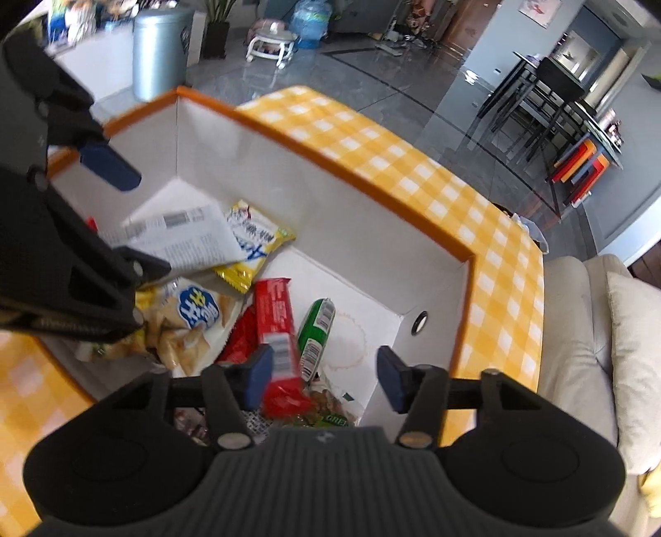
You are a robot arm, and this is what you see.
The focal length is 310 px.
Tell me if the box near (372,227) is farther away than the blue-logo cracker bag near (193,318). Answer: Yes.
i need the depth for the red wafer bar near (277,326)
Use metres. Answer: 0.214 m.
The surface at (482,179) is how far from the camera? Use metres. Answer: 1.511 m.
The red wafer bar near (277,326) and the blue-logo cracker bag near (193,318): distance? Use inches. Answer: 2.3 in.
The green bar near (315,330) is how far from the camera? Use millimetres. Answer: 234 mm.
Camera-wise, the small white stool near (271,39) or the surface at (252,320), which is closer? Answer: The surface at (252,320).
